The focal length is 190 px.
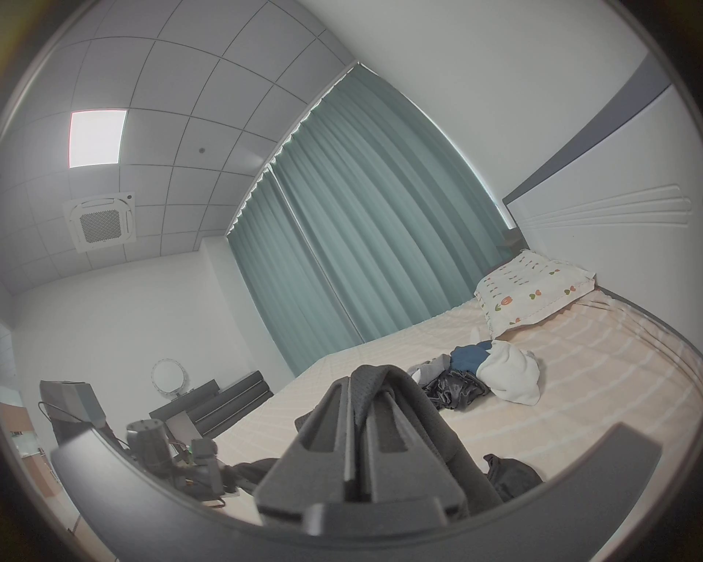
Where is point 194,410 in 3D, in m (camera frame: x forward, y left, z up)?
(1.634, 1.925, -1.599)

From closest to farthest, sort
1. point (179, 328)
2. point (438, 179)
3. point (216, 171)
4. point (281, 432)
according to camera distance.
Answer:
point (281, 432) < point (438, 179) < point (216, 171) < point (179, 328)

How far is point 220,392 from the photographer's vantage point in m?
2.192

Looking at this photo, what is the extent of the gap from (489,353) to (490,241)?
1.231 m

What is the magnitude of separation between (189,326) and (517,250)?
12.901 feet

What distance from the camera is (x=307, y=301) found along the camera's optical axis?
2.351 metres

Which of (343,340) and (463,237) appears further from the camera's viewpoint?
(343,340)

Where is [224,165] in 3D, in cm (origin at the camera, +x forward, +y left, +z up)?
(181.8, 153.8, 140.9)

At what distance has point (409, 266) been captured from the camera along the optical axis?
1638mm

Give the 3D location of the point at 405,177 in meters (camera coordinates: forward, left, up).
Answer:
(1.479, -0.472, 0.895)

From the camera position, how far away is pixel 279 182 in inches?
85.75

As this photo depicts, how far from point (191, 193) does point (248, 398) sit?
2869 millimetres

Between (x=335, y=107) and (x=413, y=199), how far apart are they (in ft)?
4.456

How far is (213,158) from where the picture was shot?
1.634 meters

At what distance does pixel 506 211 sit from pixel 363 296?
1.457 metres

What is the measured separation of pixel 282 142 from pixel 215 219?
1.617 metres

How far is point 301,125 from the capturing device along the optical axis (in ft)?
6.015

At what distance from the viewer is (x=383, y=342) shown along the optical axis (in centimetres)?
138.7

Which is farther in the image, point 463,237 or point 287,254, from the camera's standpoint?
point 287,254

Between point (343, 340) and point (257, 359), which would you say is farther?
point (257, 359)

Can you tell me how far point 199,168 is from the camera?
1621 millimetres

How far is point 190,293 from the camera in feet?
8.311

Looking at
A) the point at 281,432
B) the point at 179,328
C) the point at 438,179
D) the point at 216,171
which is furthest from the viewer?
the point at 179,328
